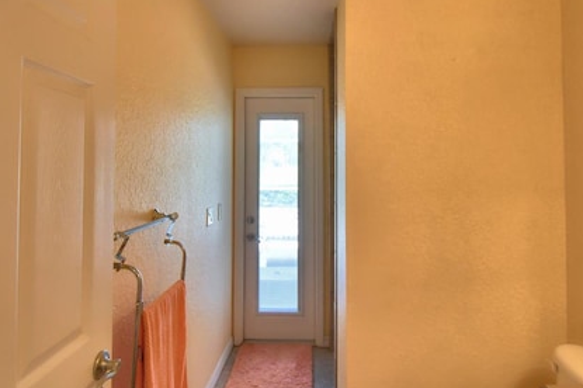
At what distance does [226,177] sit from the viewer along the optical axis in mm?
2922

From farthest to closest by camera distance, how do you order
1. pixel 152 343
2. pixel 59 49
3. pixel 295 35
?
pixel 295 35 → pixel 152 343 → pixel 59 49

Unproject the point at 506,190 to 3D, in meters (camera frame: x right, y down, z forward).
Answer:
(0.96, -0.02, 1.67)

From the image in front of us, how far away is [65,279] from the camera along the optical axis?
2.71ft

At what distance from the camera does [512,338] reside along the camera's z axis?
67.8 inches

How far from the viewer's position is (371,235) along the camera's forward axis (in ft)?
5.64

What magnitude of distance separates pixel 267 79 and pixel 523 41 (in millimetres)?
1950

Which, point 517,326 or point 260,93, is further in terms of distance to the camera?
point 260,93

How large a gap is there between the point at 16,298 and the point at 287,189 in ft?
8.37

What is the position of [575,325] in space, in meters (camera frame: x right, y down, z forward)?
(1.21, 0.55, 1.64)

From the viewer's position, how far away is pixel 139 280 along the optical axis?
1229mm

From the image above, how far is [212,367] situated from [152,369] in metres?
1.36

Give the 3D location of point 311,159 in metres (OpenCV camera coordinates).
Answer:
(0.17, -0.30, 3.12)

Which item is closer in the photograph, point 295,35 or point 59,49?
point 59,49

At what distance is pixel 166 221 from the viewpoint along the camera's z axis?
1.69 meters

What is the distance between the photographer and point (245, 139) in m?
3.16

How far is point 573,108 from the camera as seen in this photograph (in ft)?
5.08

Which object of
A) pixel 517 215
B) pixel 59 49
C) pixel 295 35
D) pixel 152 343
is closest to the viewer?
pixel 59 49

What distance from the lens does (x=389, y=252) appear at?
1720 millimetres

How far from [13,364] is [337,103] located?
182cm

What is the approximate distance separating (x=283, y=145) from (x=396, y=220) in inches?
64.7

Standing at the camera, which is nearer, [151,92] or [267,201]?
[151,92]

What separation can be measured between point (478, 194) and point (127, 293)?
149cm
